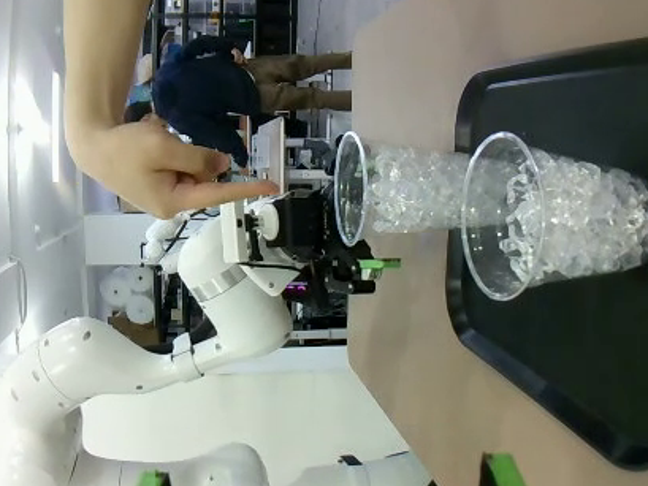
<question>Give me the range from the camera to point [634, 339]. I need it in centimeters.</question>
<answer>Estimated at 34.4cm.</answer>
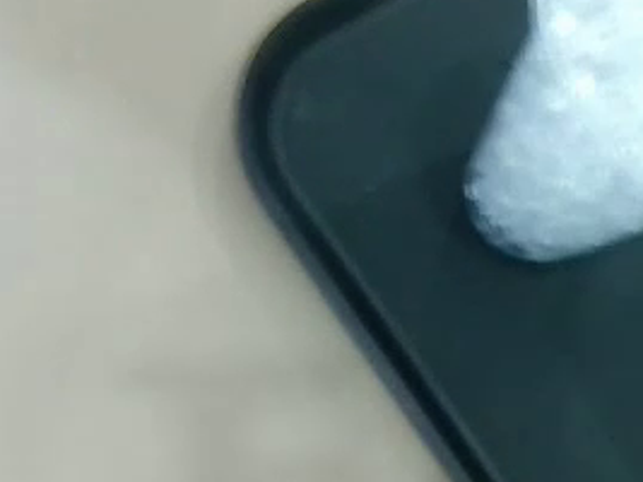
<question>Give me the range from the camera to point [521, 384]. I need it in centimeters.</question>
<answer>Estimated at 32.3cm.</answer>
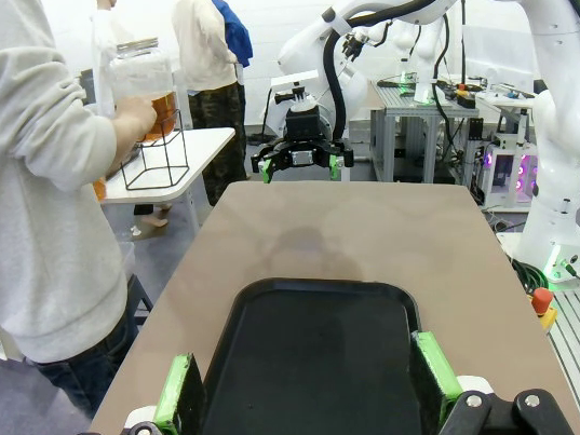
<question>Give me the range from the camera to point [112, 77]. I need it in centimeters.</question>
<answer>Estimated at 85.0cm.</answer>
